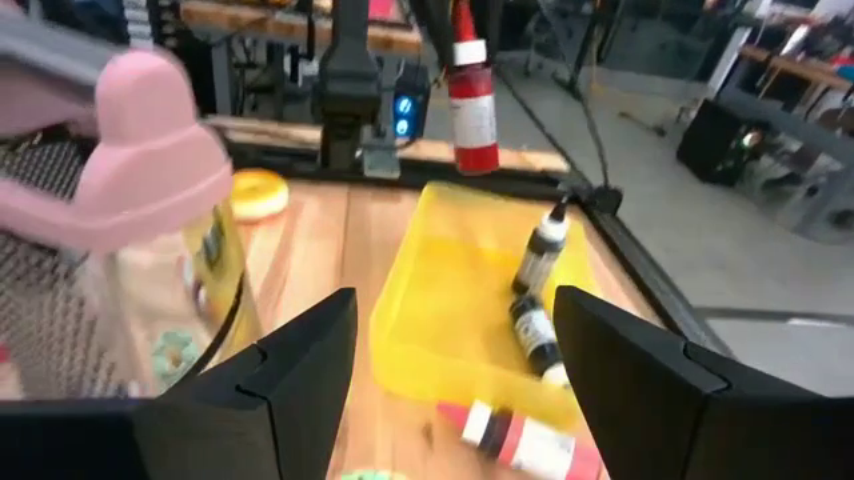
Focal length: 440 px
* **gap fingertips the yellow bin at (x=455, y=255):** 0.414 metres
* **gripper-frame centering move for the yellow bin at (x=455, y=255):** right by 0.026 metres; down by 0.150 metres
